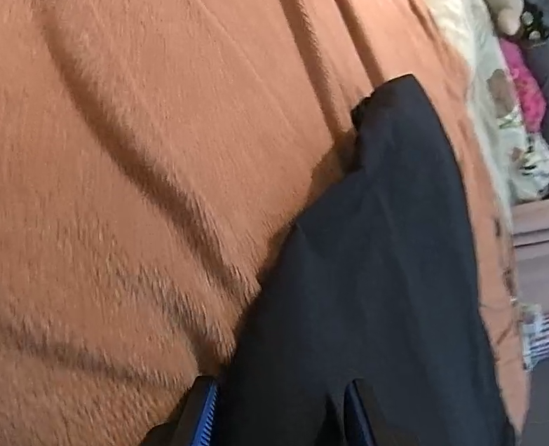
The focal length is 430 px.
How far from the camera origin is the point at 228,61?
0.533ft

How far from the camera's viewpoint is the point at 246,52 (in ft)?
0.584

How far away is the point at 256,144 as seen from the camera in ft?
0.543

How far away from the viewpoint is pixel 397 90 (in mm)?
253

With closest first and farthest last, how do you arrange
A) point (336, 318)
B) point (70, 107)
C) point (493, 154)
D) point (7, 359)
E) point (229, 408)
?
point (7, 359), point (70, 107), point (229, 408), point (336, 318), point (493, 154)

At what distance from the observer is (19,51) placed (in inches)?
3.07

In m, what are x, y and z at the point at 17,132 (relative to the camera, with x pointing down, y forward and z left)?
(-0.020, 0.076, 0.052)

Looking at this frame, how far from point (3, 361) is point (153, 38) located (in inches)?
4.15

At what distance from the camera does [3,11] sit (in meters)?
0.075

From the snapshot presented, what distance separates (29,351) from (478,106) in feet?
4.877

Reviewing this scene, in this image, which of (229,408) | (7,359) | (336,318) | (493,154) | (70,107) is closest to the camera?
(7,359)

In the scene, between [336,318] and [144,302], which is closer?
[144,302]

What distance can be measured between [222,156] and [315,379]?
0.078 metres

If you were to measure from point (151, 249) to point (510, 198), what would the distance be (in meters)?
1.916

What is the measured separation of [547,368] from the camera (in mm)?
1675

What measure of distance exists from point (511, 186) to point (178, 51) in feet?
6.248

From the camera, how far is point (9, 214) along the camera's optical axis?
72mm

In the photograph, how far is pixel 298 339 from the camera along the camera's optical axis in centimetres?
12.5

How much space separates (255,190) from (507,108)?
1.760 m

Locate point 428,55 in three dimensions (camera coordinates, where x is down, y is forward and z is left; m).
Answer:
(-0.272, 0.619, -0.242)

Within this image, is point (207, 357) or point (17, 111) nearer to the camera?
point (17, 111)

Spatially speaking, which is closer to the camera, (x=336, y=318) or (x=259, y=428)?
(x=259, y=428)

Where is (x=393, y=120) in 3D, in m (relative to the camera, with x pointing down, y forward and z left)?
(-0.059, 0.230, -0.066)
